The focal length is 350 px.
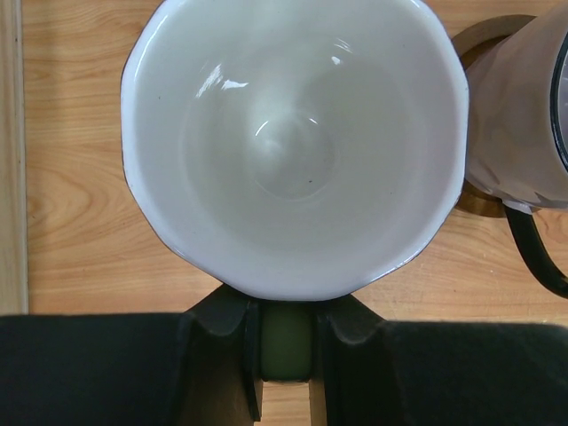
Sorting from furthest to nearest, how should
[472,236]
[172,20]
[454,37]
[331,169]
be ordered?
[472,236], [454,37], [331,169], [172,20]

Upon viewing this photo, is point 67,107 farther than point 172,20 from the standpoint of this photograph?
Yes

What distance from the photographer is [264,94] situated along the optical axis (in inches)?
4.39

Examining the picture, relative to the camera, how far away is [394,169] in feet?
0.32

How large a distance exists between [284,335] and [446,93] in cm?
7.3

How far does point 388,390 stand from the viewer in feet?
0.12

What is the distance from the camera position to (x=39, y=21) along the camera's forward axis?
188mm

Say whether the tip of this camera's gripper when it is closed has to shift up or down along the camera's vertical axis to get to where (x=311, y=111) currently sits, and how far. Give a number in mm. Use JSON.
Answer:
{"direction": "up", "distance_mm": 54}

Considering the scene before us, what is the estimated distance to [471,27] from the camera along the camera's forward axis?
18.2 cm

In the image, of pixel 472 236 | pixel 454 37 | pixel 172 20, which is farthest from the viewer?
pixel 472 236

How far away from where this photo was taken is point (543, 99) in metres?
0.11

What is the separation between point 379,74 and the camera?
0.10m

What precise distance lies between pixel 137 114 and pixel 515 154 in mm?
132

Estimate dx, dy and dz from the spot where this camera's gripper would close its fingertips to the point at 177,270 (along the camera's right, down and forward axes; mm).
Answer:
(-67, 14, 59)

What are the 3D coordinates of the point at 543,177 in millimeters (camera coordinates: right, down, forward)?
(91, -14, 123)

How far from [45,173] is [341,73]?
18.6cm

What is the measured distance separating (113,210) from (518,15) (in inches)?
9.82

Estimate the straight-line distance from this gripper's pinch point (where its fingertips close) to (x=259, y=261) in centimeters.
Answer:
6.2

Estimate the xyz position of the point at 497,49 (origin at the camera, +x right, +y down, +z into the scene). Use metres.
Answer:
(0.092, -0.074, 0.152)

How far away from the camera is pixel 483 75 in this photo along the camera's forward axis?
0.499ft

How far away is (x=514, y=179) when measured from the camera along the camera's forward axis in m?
0.14

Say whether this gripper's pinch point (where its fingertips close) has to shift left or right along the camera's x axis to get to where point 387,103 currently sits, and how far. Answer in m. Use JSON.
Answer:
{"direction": "right", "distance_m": 0.028}

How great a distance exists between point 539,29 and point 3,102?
24.4cm

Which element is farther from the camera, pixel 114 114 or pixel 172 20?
pixel 114 114

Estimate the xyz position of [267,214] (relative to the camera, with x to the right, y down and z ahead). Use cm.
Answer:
(-0.7, -0.1, 11.0)

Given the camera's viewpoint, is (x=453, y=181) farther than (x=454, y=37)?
No

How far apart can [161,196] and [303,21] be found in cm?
5.9
